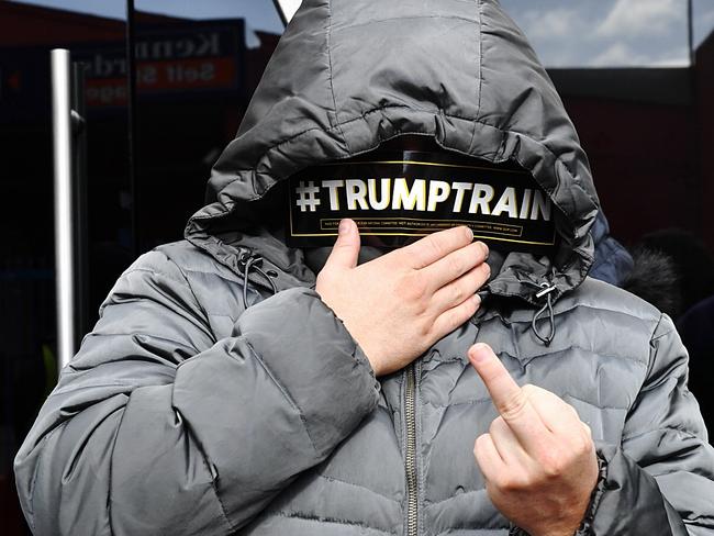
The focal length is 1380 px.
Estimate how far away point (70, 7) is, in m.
1.937
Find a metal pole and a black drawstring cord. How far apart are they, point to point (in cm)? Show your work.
Metal pole: at (63, 202), depth ≈ 179.1 cm
Black drawstring cord: at (543, 310), depth ≈ 120.8 cm
Difference across the image ≈ 55.9 cm
Depth difference = 179.1 − 120.8 = 58.3 cm
Total distance = √(difference across the image² + depth difference²) = √(55.9² + 58.3²) = 80.8 cm
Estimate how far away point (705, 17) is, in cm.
183.2
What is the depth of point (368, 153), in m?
1.232
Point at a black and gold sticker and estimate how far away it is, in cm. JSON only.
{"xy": [419, 202], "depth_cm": 122.8}
